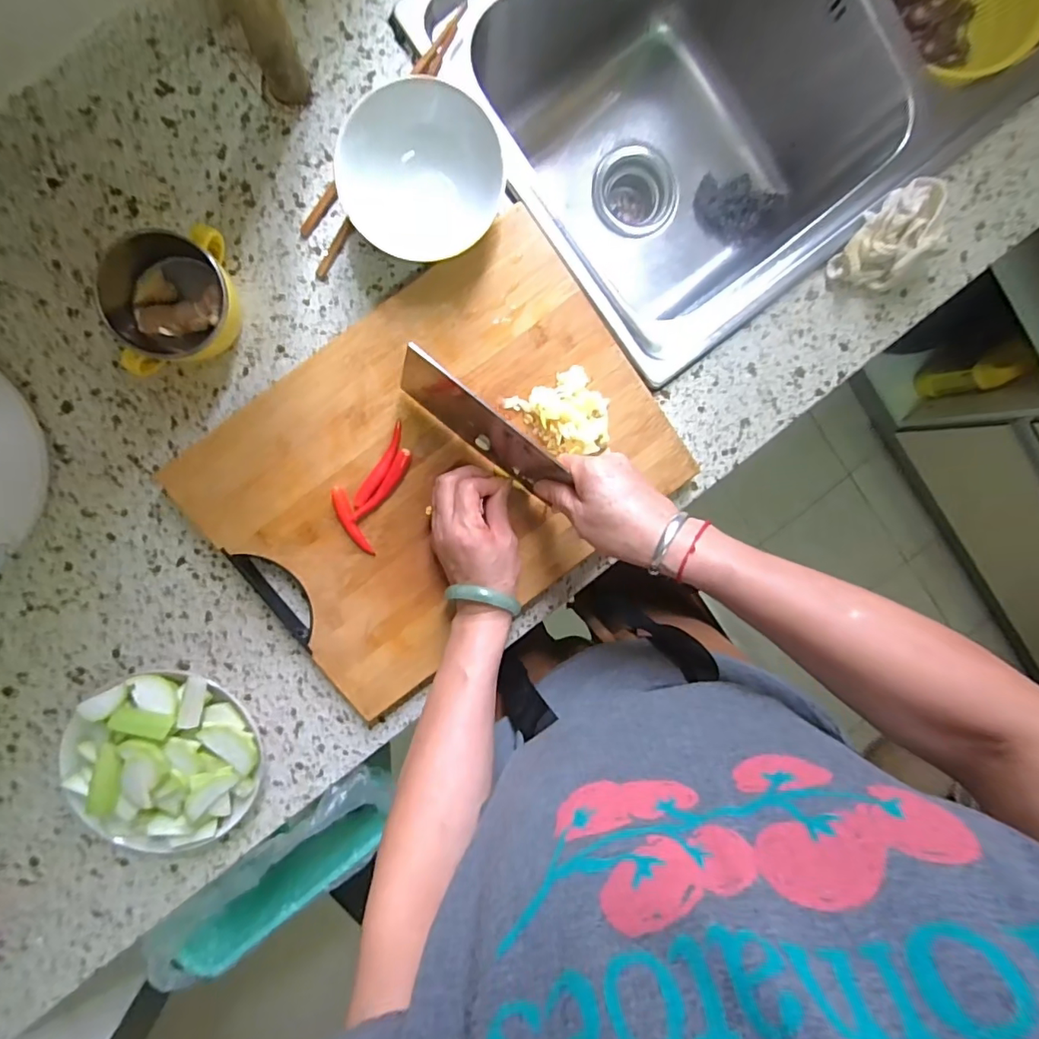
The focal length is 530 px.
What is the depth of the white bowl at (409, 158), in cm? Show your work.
Edge pixels: (418, 77), (420, 263)
Physical size ≈ 15.5 cm
Size in the image = √((420 - 418)² + (263 - 77)²) = 186 px
Distance = focal length × physical size / size in the image = 530 × 15.5 / 186 = 44.2 cm
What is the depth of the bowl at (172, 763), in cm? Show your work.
Edge pixels: (58, 762), (262, 762)
Physical size ≈ 18.5 cm
Size in the image = 262 - 58 = 204 px
Distance = focal length × physical size / size in the image = 530 × 18.5 / 204 = 48.1 cm
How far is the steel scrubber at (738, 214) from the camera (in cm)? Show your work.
Edge pixels: (692, 206), (785, 206)
Physical size ≈ 12.2 cm
Size in the image = 785 - 692 = 93 px
Distance = focal length × physical size / size in the image = 530 × 12.2 / 93 = 69.5 cm
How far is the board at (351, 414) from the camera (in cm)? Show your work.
Edge pixels: (279, 619), (624, 352)
Physical size ≈ 40.0 cm
Size in the image = √((624 - 279)² + (619 - 352)²) = 436 px
Distance = focal length × physical size / size in the image = 530 × 40.0 / 436 = 48.6 cm
